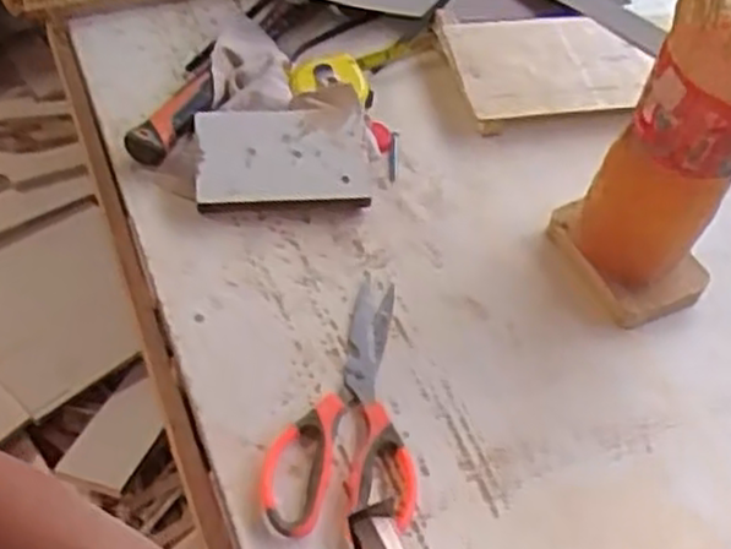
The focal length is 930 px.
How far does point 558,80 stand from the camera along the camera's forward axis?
81.8 cm

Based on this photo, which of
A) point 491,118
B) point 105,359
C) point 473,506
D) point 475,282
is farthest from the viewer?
point 105,359

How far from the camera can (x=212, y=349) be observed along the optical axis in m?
0.647

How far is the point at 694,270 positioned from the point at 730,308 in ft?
0.125

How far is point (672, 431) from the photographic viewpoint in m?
0.643

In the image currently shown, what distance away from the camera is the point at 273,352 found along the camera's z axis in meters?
0.648

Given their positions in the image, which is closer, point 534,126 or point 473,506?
point 473,506

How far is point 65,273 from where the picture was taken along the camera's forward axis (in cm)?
147.7

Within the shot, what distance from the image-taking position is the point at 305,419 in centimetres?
61.1

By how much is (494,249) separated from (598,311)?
9.1 centimetres

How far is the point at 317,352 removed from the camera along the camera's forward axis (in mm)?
649

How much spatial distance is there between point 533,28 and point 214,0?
0.290 metres

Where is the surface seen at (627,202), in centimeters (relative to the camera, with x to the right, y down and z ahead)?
(17.8, -4.9, 63.9)

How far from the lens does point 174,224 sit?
708 mm

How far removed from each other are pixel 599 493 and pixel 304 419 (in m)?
0.197

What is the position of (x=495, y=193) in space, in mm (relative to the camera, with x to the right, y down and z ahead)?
(105, -66, 759)

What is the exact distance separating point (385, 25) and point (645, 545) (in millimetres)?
491

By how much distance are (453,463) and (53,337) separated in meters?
1.029

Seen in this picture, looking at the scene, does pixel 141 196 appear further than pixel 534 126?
No

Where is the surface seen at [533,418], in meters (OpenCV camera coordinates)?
(0.113, 0.097, 0.630)

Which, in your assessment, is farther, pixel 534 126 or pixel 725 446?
pixel 534 126

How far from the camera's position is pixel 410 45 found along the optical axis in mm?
834

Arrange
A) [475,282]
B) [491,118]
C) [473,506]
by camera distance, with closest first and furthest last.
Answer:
[473,506]
[475,282]
[491,118]
